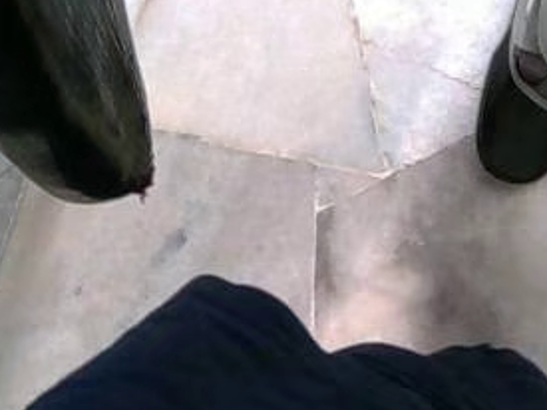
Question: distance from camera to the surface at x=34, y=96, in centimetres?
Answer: 8 centimetres.

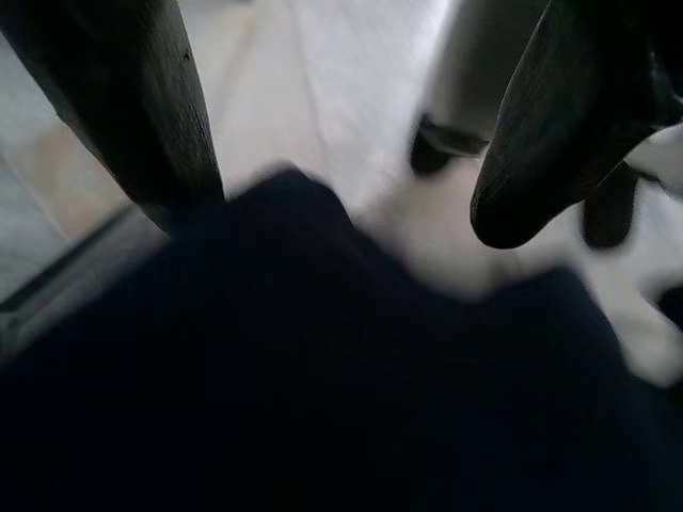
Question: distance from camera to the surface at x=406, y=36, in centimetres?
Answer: 58 centimetres.

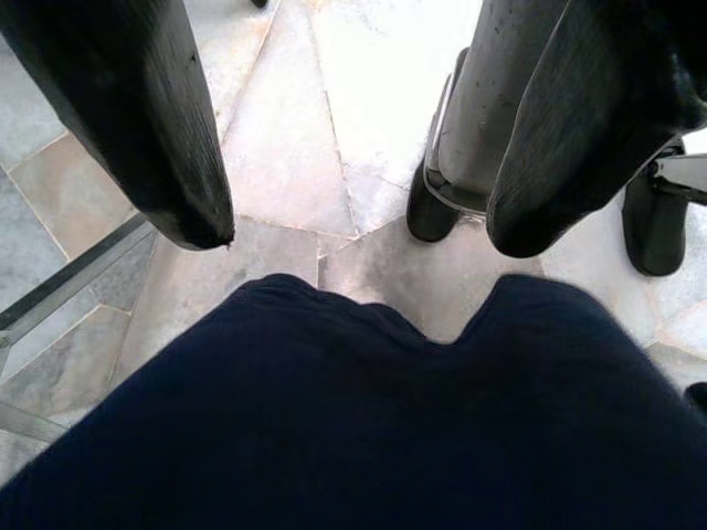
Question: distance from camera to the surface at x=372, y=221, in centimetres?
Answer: 60 centimetres.

